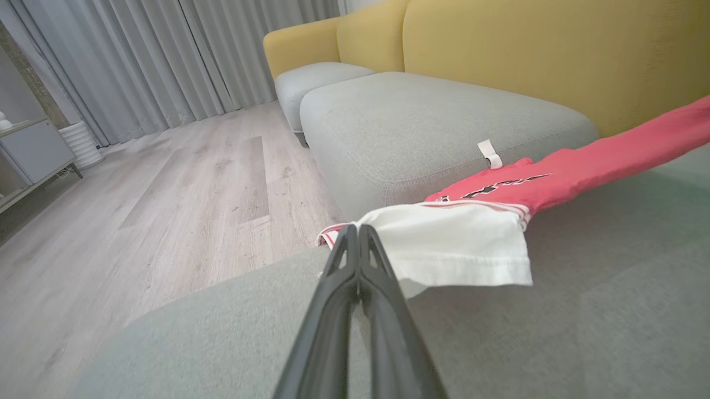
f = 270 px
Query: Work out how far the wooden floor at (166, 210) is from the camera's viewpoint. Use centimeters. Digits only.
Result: 133
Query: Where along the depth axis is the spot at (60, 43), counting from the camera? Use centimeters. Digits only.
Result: 244
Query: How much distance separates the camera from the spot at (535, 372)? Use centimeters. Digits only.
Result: 17
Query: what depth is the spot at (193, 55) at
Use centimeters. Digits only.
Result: 283
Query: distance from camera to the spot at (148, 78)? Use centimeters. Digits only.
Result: 278
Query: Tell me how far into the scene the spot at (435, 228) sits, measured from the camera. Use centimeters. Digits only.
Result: 13
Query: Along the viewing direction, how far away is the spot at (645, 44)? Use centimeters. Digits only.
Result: 51
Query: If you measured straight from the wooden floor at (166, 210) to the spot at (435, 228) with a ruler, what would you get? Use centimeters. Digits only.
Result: 154
